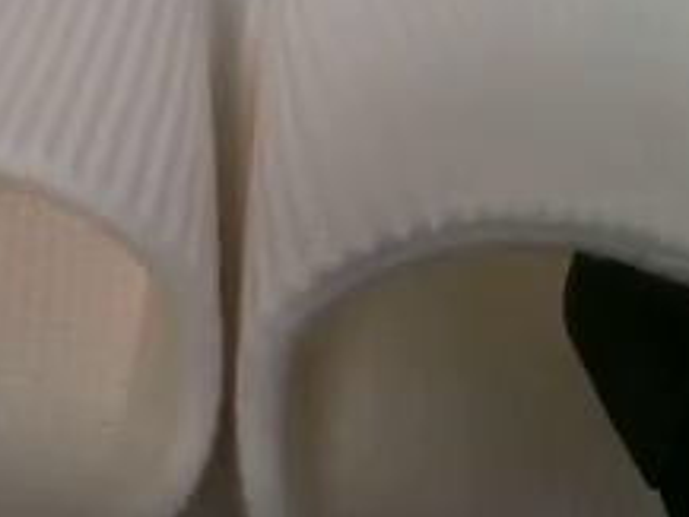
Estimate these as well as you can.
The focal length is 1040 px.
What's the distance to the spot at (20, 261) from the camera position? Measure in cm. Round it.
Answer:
About 14cm
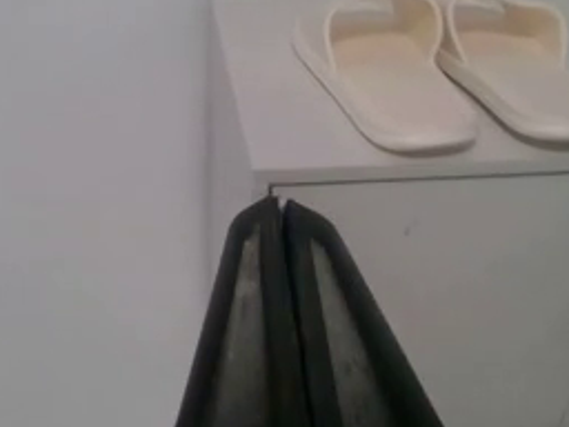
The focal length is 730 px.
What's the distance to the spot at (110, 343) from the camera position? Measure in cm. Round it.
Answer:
About 70cm
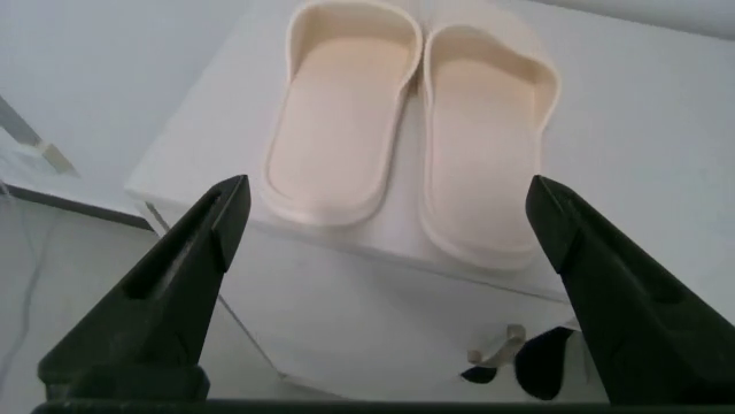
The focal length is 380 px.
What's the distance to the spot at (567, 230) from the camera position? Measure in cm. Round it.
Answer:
About 10cm
